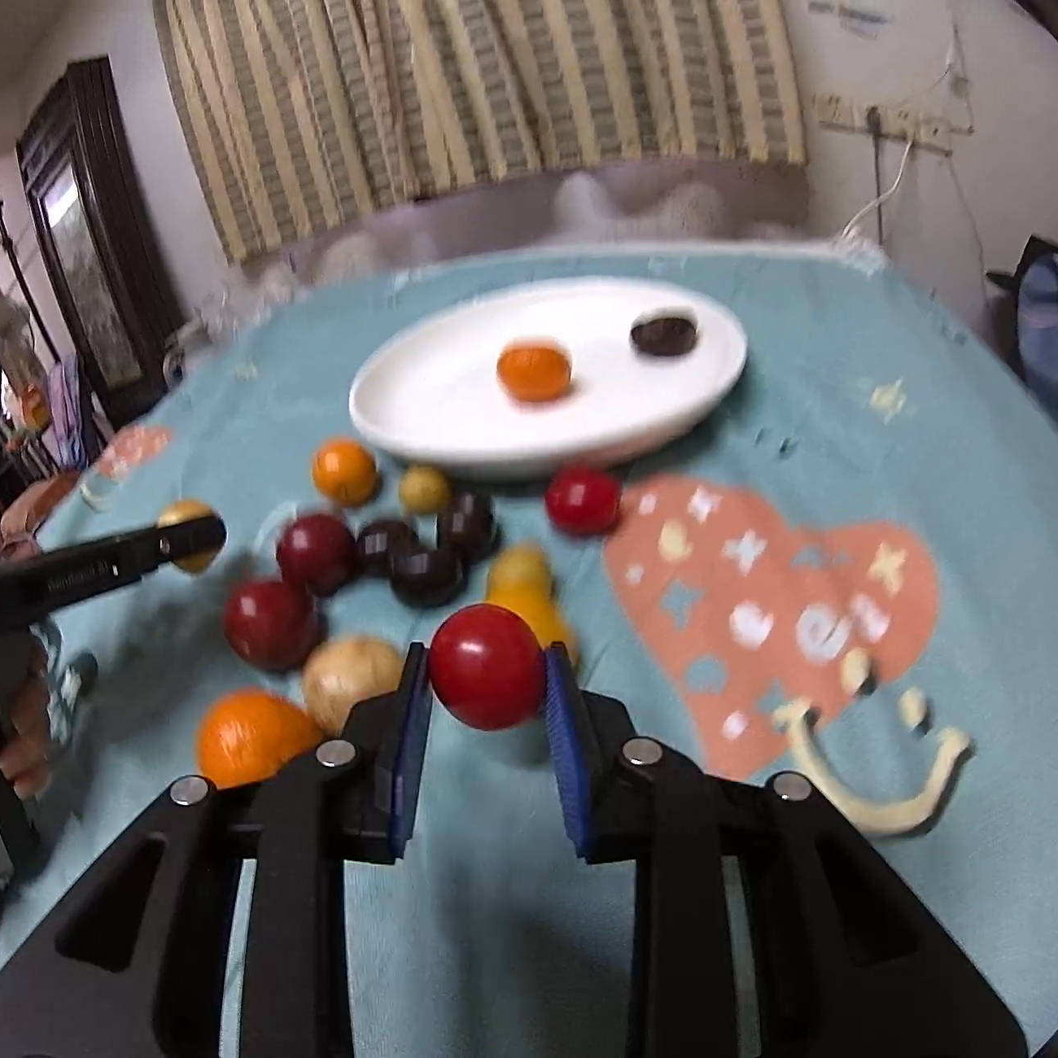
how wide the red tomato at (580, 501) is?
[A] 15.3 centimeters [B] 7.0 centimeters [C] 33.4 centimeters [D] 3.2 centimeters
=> D
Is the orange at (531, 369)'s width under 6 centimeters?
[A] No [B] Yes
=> B
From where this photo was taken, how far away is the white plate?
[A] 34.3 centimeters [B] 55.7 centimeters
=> A
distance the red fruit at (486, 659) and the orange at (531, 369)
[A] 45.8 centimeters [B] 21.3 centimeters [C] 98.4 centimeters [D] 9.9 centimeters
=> B
